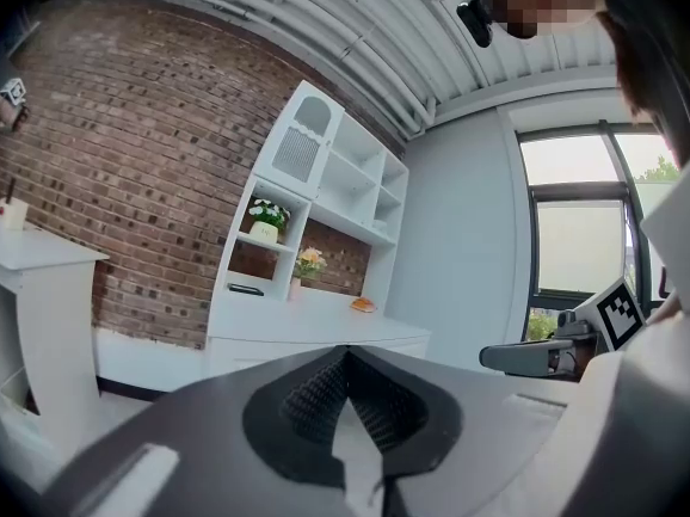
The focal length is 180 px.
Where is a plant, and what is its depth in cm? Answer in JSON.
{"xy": [266, 213], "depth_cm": 74.2}
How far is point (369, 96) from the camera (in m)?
1.29
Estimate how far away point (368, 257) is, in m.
1.55
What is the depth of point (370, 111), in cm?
152.5
